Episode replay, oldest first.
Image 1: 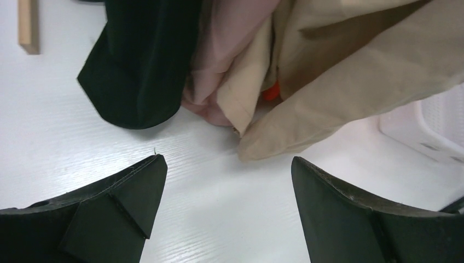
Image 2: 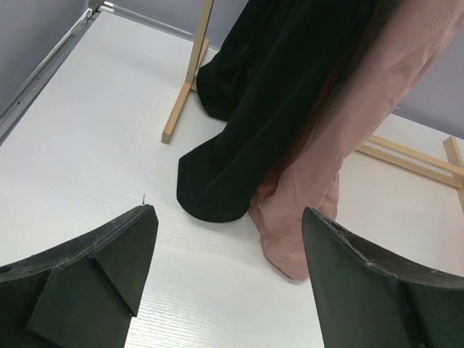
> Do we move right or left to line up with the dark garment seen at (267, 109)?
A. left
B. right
B. right
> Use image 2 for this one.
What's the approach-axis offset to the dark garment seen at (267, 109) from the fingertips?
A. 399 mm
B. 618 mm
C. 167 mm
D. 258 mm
C. 167 mm
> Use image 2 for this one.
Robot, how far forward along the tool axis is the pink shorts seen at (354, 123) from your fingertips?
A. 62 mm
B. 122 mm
B. 122 mm
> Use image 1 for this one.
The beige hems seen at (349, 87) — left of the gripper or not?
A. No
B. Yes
A. No
